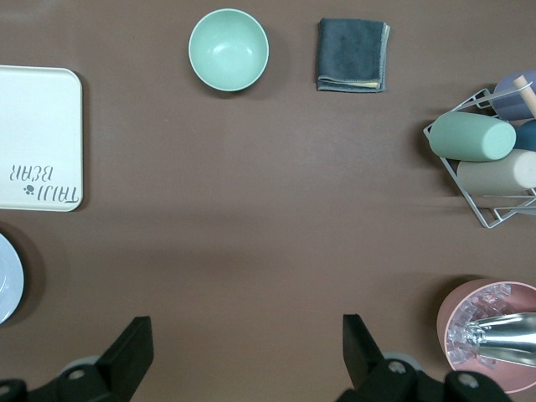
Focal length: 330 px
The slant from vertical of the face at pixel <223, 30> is 53°.
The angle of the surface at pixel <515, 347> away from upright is 72°.
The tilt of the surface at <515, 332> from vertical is 66°.
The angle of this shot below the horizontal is 85°.
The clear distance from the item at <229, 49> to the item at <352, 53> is 87 millimetres.
